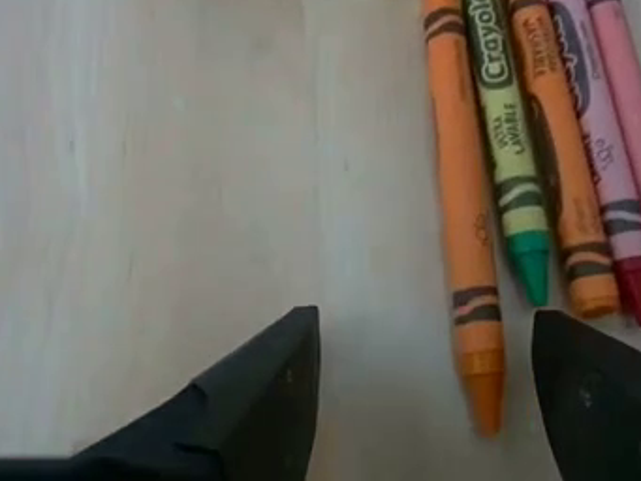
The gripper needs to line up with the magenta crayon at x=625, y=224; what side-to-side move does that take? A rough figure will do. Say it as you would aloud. Right by four centimetres
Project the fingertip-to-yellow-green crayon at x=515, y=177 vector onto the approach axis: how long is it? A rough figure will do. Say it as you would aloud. Two centimetres
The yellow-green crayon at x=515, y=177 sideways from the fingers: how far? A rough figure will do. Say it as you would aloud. Right by two centimetres
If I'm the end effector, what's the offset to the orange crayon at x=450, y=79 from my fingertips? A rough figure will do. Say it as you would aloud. Right by one centimetre, then up by four centimetres, then forward by three centimetres
